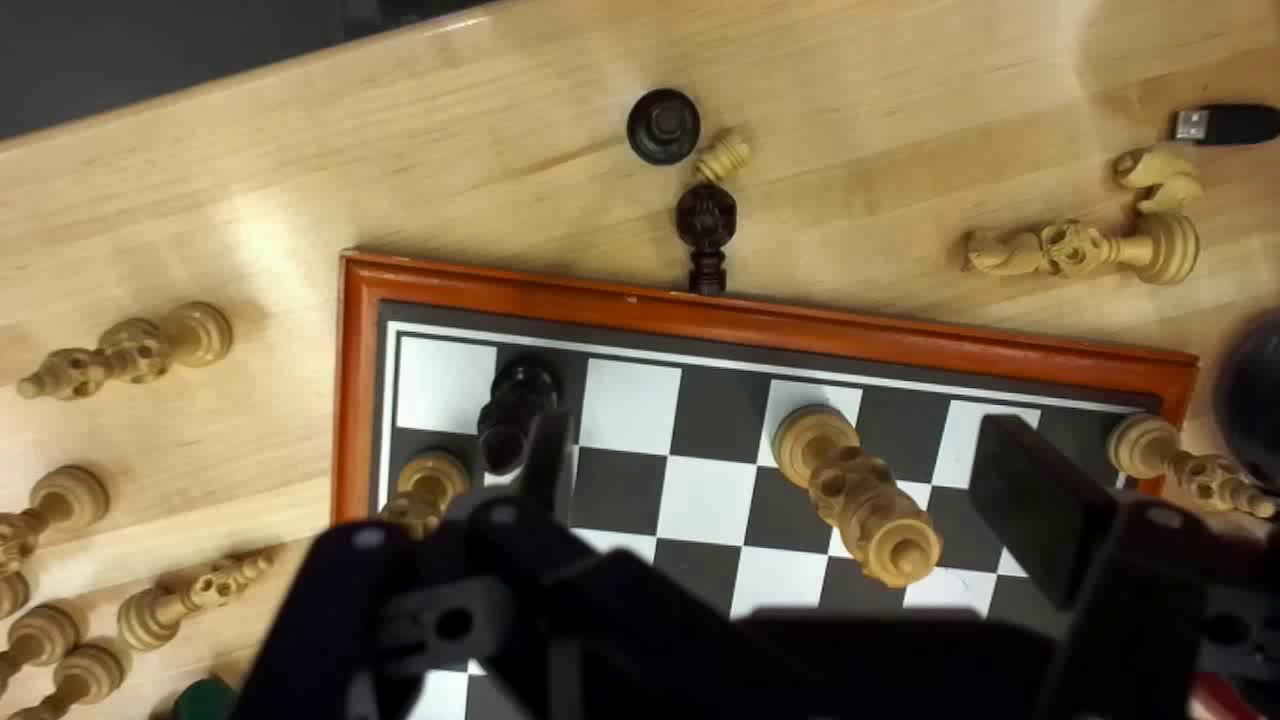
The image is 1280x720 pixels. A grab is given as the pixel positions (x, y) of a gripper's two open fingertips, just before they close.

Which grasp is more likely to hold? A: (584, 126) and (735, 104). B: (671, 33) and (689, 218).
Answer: A

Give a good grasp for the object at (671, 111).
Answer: [[610, 165], [717, 95]]

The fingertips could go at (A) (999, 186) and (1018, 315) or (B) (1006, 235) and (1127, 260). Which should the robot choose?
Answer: A

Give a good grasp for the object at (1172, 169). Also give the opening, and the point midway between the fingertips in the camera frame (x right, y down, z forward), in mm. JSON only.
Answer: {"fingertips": [[1061, 298], [1079, 195]], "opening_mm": 44, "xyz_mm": [186, -49, 318]}

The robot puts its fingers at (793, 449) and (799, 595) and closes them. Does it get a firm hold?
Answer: No

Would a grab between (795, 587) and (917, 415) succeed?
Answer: Yes

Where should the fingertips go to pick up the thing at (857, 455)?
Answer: [[812, 550], [929, 470]]

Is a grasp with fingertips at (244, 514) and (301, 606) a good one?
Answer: No

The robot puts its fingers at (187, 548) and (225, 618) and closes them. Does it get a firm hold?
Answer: Yes

